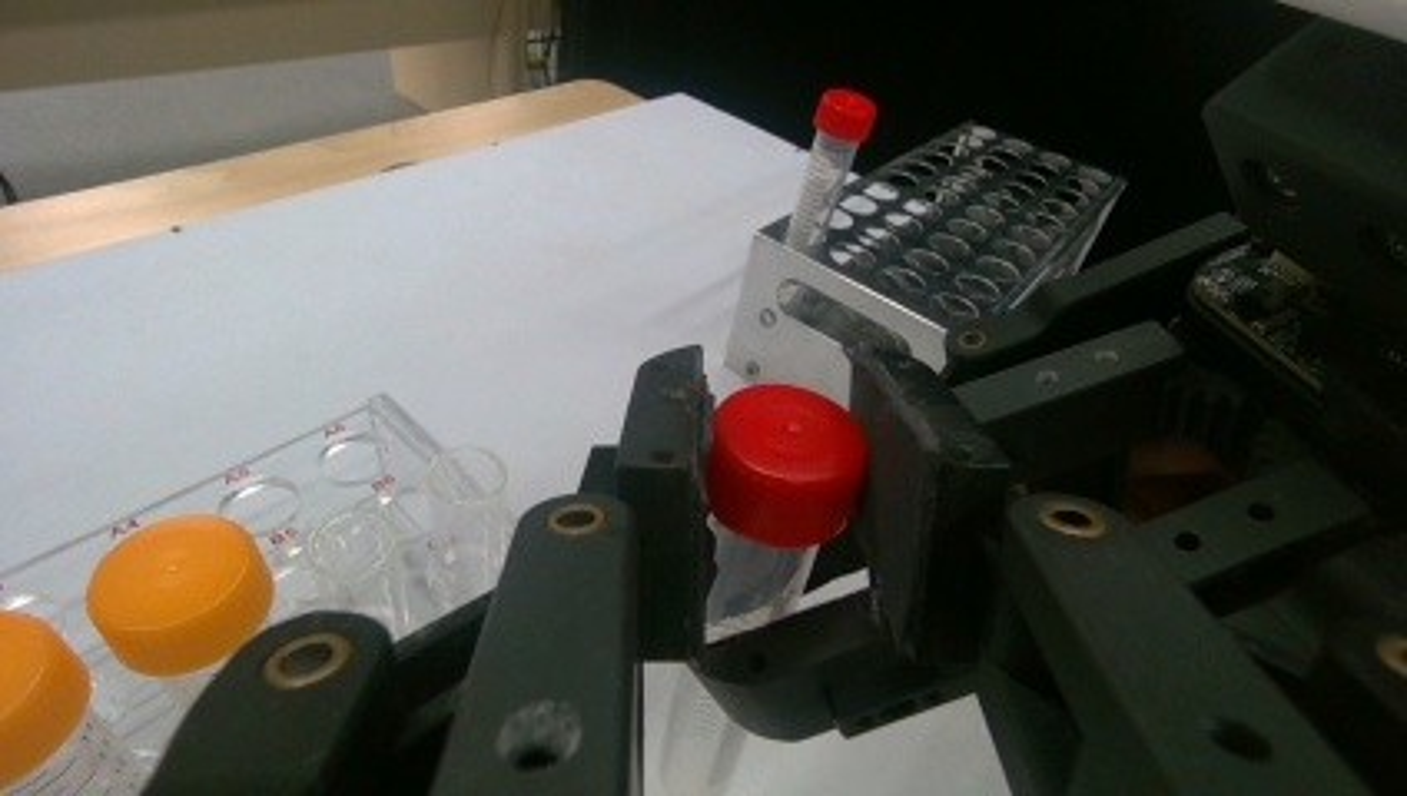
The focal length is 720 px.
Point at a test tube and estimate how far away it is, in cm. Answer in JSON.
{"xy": [847, 107], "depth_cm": 26.5}
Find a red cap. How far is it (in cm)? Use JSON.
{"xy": [788, 439], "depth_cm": 8.9}
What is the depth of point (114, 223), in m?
0.391
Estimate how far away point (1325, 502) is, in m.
0.098
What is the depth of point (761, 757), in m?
0.216
